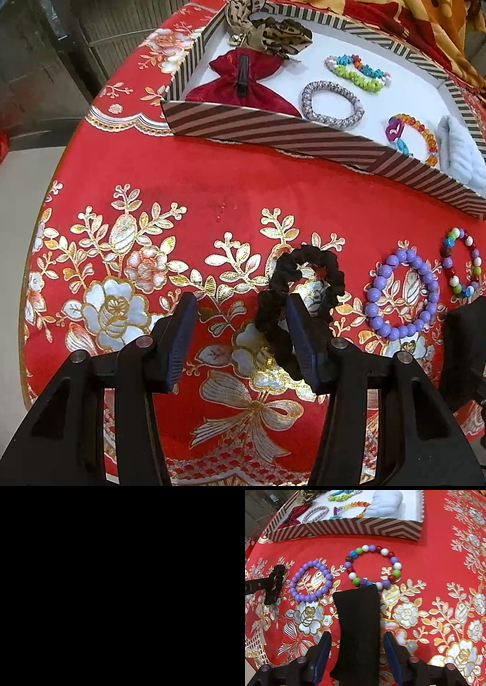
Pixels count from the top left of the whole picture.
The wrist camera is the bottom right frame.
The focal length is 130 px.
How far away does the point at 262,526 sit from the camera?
1.137 metres

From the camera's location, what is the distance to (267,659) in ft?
0.480

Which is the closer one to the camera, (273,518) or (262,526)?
(273,518)

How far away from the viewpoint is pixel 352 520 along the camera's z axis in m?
0.156

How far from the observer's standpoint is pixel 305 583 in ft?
0.581

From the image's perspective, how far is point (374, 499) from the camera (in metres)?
0.166

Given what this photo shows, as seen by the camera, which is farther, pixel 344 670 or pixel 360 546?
pixel 360 546

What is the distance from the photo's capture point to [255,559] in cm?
24.7

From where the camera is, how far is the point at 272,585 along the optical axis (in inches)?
7.02

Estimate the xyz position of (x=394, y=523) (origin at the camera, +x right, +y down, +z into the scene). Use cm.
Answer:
(3.6, -8.1, 14.4)

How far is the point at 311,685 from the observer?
0.176 ft

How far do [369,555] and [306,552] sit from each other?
0.368 ft

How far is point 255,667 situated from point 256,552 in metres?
0.297

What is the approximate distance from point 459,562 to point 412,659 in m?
0.150

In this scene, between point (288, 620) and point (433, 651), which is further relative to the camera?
point (288, 620)

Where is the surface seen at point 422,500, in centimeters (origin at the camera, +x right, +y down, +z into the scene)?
(8.5, -12.8, 14.2)

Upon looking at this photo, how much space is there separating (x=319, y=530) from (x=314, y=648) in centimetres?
18.0
